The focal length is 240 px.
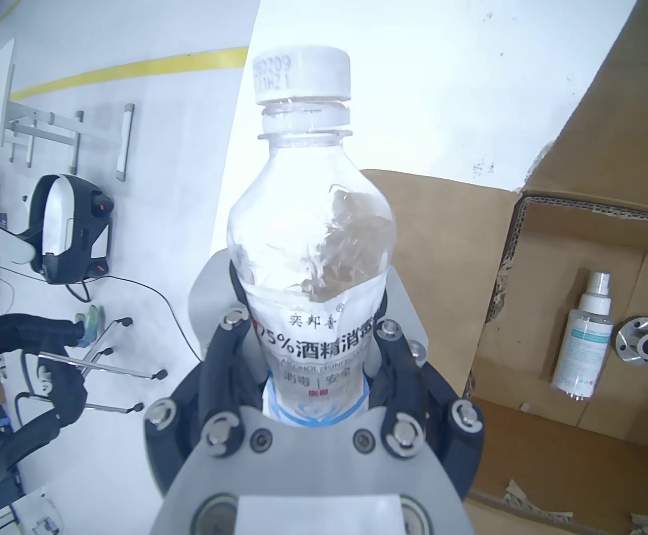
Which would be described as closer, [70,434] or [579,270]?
[579,270]

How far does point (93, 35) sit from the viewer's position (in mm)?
1588

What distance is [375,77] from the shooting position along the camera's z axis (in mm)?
328

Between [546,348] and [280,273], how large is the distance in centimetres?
36.4

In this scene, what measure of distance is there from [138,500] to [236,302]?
9.385 ft

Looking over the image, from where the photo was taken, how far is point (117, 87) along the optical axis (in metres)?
1.48

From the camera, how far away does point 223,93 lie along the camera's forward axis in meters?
1.18

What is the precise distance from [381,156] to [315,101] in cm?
30.1

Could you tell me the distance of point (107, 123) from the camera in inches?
60.49

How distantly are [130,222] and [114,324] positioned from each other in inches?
26.86

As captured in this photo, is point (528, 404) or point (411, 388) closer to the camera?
point (411, 388)

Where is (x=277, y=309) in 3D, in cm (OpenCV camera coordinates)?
(-1.3, 1.3, 8.2)

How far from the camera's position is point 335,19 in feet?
1.12

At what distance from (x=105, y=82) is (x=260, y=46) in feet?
6.62

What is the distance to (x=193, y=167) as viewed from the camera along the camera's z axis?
1279 mm

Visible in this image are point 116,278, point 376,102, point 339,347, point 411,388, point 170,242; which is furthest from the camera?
point 116,278

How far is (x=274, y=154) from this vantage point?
3.11 inches

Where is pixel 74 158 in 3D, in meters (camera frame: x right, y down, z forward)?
(-1.844, -0.850, 1.704)

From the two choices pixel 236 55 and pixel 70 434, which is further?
pixel 70 434

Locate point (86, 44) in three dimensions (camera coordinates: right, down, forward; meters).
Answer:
(-1.792, -1.752, 1.629)

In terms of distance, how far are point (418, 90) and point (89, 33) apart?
279.7 centimetres

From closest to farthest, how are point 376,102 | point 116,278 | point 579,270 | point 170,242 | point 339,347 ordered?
point 339,347, point 579,270, point 376,102, point 170,242, point 116,278

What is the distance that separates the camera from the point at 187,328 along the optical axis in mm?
1382
